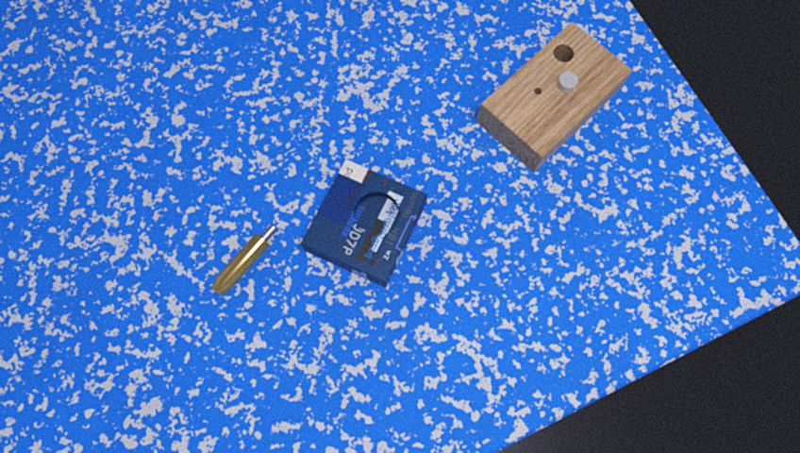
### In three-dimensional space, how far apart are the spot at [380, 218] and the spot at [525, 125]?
around 10.7cm

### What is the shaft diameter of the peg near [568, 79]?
around 1.2cm

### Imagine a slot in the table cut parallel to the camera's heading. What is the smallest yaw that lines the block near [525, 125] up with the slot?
around 45°

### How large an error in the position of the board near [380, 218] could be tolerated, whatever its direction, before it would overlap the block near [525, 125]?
around 6.5cm

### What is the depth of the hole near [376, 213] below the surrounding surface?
around 0.8cm

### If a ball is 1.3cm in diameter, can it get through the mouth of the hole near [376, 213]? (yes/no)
yes

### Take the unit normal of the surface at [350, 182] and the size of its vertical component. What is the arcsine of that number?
around 90°

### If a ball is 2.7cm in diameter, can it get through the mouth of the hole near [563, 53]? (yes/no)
no

